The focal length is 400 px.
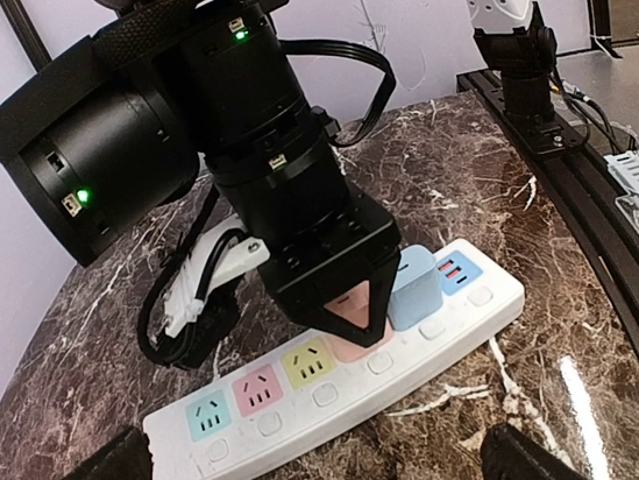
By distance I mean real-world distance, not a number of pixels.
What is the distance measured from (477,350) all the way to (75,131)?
0.888 ft

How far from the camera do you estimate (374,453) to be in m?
0.233

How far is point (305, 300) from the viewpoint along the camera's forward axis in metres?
0.178

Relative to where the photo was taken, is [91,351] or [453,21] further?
[453,21]

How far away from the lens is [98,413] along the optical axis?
336 millimetres

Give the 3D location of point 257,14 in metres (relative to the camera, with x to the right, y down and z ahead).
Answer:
(-0.024, -0.090, 0.141)

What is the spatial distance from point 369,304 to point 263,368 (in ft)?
0.344

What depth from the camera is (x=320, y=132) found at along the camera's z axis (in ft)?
0.581

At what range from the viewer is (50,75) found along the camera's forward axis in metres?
0.103

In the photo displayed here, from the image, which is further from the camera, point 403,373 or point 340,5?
point 340,5

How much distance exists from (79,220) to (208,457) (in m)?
0.194

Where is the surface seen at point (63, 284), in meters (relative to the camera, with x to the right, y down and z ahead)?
(-0.431, 0.075, 0.576)

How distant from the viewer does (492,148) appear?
0.438m

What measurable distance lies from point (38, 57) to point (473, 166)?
79.9 centimetres

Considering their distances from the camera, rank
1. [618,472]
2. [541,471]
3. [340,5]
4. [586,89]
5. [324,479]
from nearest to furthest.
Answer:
[541,471]
[618,472]
[324,479]
[586,89]
[340,5]

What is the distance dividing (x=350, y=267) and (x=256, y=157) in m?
0.064

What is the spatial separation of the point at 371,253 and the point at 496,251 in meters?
0.193

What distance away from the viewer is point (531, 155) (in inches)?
15.61

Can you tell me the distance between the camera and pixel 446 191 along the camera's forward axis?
1.343 ft

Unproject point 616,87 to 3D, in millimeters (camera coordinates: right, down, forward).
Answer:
(431, -220, 440)

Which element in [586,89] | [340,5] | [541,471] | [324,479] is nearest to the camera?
[541,471]

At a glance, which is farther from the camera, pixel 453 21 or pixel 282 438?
pixel 453 21

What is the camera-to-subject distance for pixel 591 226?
0.299 m
